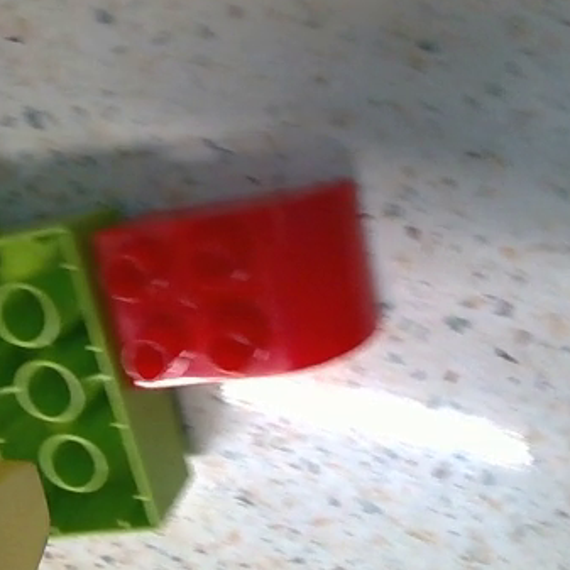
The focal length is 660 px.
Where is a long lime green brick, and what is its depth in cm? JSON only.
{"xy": [54, 406], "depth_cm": 13.1}
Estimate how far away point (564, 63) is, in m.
0.120
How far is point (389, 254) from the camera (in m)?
0.133
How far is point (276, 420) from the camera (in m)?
0.147
